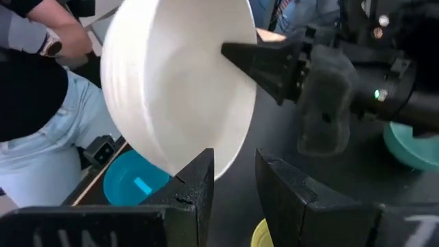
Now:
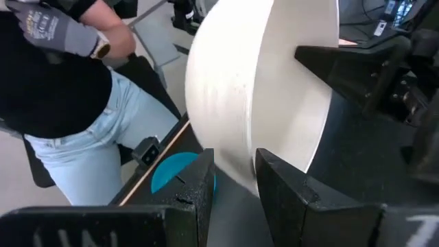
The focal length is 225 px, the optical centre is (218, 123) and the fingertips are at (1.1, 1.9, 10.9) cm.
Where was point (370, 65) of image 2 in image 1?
[279, 59]
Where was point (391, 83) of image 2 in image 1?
[293, 74]
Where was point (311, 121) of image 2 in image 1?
[240, 114]
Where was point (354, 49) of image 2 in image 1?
[271, 44]
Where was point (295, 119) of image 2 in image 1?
[228, 113]
